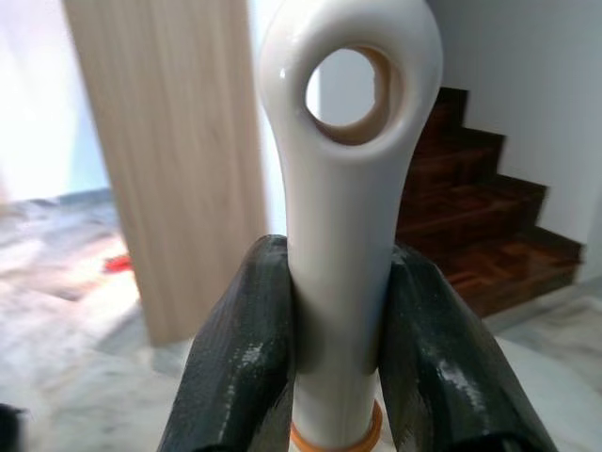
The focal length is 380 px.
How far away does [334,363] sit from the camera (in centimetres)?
7.8

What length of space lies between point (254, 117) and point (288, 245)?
1.112m

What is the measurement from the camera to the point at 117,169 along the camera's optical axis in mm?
1034

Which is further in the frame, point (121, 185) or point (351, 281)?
point (121, 185)

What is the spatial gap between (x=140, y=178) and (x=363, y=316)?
1107mm

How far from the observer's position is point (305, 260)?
0.069 meters

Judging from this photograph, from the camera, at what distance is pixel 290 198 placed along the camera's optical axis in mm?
67

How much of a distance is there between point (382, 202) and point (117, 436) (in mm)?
1131

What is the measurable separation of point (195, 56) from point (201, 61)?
0.069ft

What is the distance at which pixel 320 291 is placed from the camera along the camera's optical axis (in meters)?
0.070

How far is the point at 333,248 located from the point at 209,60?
1101 mm

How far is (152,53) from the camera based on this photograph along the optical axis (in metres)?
0.982

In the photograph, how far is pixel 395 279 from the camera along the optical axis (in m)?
0.074

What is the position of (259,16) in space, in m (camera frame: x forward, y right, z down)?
(0.982, -0.119, -0.539)

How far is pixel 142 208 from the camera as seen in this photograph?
1093 mm

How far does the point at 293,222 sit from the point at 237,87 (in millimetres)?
1103

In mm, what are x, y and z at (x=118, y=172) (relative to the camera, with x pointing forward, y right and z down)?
(1038, -509, -144)

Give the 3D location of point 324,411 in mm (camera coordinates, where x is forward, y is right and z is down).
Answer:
(88, 4, 43)

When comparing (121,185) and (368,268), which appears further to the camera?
(121,185)

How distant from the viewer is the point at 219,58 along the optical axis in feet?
3.419

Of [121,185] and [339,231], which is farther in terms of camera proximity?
[121,185]
